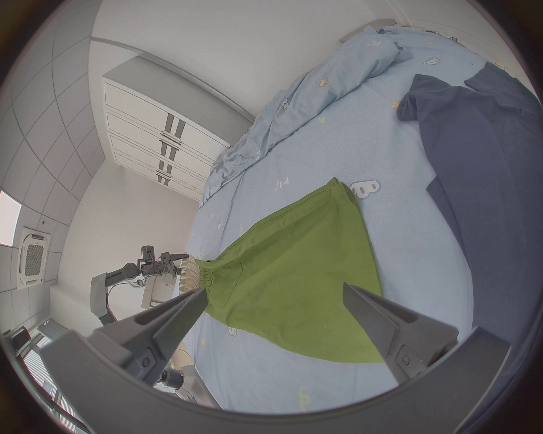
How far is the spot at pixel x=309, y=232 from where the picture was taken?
Approximately 24.2 cm.
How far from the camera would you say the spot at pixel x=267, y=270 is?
That's 25.9 cm.
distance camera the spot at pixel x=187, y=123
It's roughly 104.4 cm from the lens.
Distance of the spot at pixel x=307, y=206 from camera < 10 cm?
No
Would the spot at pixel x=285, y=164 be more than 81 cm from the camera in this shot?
No
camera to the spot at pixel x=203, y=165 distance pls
Roughly 156.1 cm.
